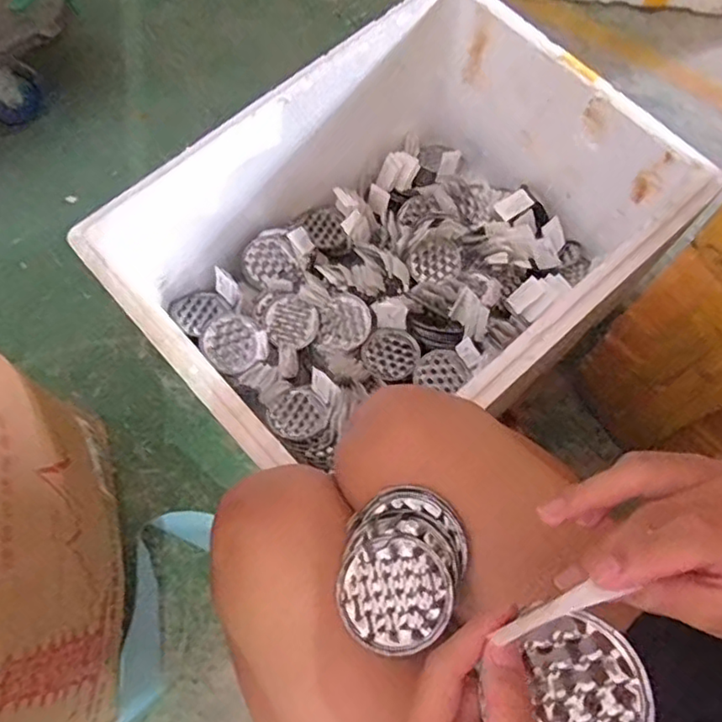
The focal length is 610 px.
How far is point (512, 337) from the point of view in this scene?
0.846 meters

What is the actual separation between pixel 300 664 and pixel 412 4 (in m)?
0.738

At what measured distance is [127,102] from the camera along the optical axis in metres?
1.108

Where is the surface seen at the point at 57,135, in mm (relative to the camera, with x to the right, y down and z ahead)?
(-515, -383, 1065)

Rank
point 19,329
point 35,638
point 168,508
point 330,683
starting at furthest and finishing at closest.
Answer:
1. point 19,329
2. point 168,508
3. point 35,638
4. point 330,683

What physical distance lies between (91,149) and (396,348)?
657 millimetres

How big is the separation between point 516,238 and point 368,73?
0.296 m

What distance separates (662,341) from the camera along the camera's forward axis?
0.651 m

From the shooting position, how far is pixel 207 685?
2.557 feet

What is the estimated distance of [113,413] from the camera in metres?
0.899

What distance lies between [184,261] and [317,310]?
0.181 m

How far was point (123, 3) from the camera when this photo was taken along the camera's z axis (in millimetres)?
1193

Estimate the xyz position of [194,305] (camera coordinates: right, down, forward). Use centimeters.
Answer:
(-22.8, -7.6, 84.9)

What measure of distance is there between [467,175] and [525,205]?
0.124m

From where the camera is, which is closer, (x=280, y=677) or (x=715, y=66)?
(x=280, y=677)

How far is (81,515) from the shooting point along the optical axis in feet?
2.126

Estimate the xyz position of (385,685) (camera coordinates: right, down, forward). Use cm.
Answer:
(1.6, 21.4, 39.8)

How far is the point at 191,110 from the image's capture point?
3.587 ft

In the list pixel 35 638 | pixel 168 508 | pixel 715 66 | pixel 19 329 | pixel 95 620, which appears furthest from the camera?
pixel 715 66

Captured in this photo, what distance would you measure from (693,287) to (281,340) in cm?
50.4

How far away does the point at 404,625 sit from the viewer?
0.408 meters

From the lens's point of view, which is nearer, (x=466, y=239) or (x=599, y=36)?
(x=466, y=239)

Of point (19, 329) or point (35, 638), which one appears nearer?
point (35, 638)
